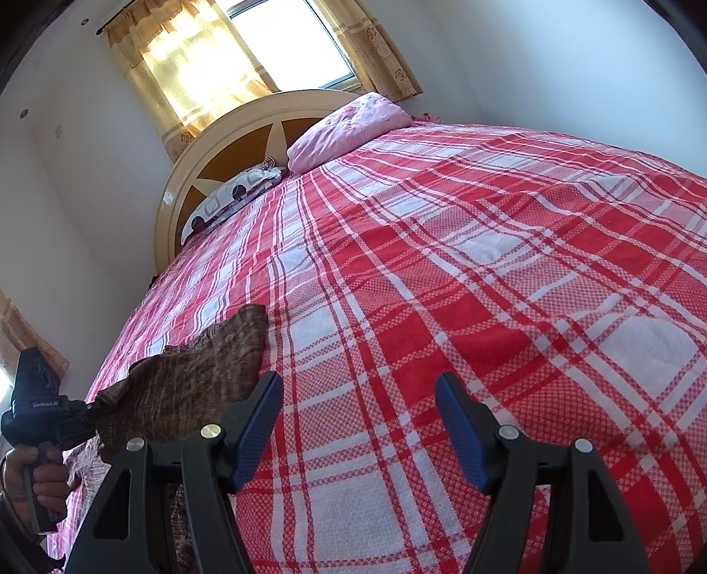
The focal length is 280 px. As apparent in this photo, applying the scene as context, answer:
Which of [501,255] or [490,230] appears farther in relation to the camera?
[490,230]

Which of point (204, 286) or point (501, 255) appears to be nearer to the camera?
point (501, 255)

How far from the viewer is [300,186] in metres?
0.861

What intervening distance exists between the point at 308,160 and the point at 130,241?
5.052 ft

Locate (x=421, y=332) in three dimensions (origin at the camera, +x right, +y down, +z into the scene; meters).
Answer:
(0.041, 0.028, 0.164)

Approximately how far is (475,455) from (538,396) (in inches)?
2.10

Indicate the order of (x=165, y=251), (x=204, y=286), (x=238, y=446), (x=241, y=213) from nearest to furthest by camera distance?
(x=238, y=446) < (x=204, y=286) < (x=241, y=213) < (x=165, y=251)

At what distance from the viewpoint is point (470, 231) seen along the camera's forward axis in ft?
0.761

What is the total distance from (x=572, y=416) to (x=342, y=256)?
267 millimetres

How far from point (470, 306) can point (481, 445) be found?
0.367ft

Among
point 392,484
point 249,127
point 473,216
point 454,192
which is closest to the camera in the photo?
point 392,484

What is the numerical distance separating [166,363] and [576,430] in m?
0.420

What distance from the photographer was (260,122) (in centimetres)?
133.8

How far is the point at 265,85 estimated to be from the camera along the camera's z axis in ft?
4.137

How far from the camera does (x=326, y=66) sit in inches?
51.85

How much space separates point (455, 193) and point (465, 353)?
23.6 cm

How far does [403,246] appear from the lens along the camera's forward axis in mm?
266

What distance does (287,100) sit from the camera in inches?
50.92

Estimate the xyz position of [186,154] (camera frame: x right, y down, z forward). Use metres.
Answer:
(-1.016, -0.822, 1.337)

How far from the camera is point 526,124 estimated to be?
46.90 inches

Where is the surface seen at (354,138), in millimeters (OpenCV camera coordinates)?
(2, -607, 1024)

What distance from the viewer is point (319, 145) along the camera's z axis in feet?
3.486

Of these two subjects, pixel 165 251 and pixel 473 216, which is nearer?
pixel 473 216
